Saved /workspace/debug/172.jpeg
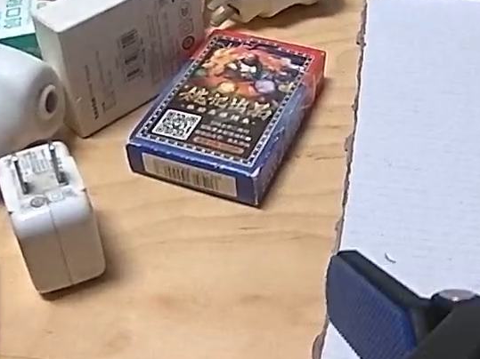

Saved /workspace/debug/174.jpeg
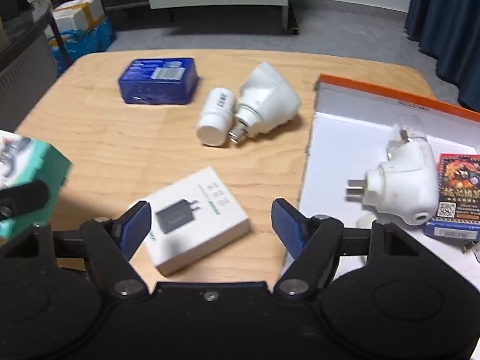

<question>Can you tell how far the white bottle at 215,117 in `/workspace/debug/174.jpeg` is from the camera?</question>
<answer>0.256 meters or so.</answer>
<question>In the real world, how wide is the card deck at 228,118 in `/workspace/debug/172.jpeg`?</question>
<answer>roughly 0.057 meters</answer>
